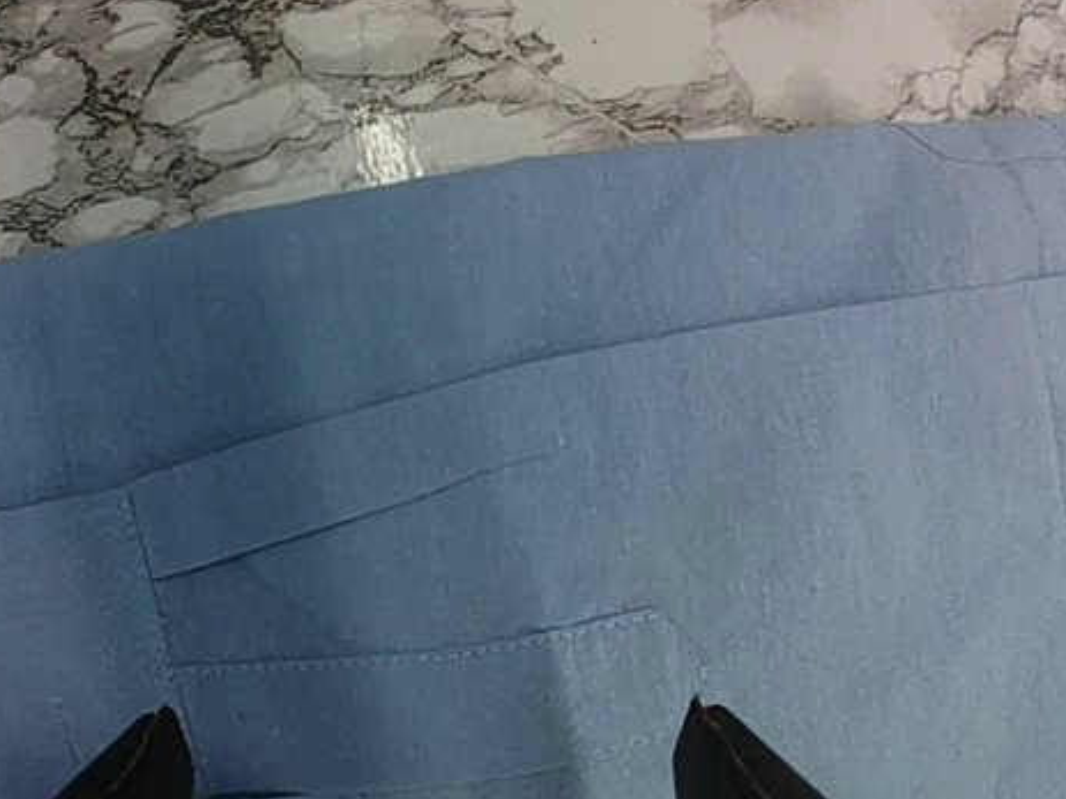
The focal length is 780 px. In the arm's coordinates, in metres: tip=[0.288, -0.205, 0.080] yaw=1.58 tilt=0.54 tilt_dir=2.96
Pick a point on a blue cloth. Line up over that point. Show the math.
Blue cloth: at (424, 482)
Going straight down, the gripper lands at: (398, 631)
Offset right in the picture ≈ 0.006 m
Offset up in the picture ≈ 0.032 m
Picture right, in the arm's axes = (cos(yaw), sin(yaw)) = (cos(1.58), sin(1.58)) = (-0.009, 1.000)
Picture up, in the arm's axes = (-sin(yaw), cos(yaw)) = (-1.000, -0.009)
Move = offset right * picture right + offset up * picture up = 0.006 * (-0.009, 1.000) + 0.032 * (-1.000, -0.009) = (-0.032, 0.006) m
New position = tip + move = (0.288, -0.205) + (-0.032, 0.006) = (0.256, -0.199) m
Distance to move = sqrt((-0.032)^2 + 0.006^2) = 0.033 m
Lined up to begin with (within 0.02 m)? 0.033 >= 0.02, so no
